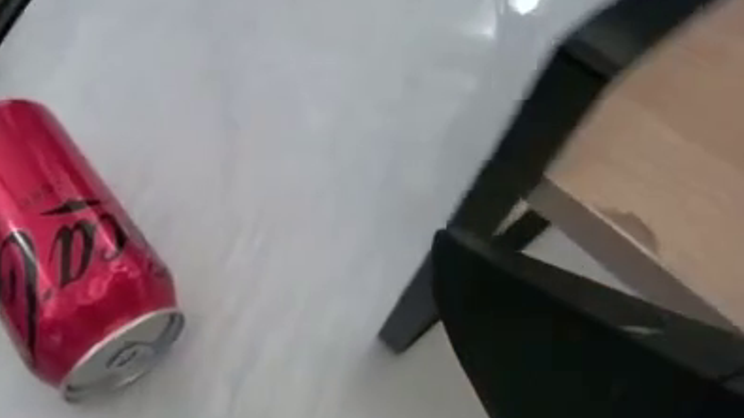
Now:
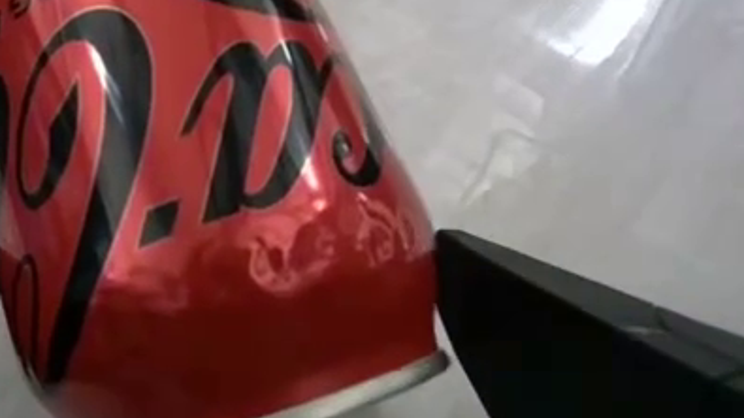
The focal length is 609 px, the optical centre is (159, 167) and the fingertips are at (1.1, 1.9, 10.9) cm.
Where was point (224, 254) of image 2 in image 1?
[70, 296]
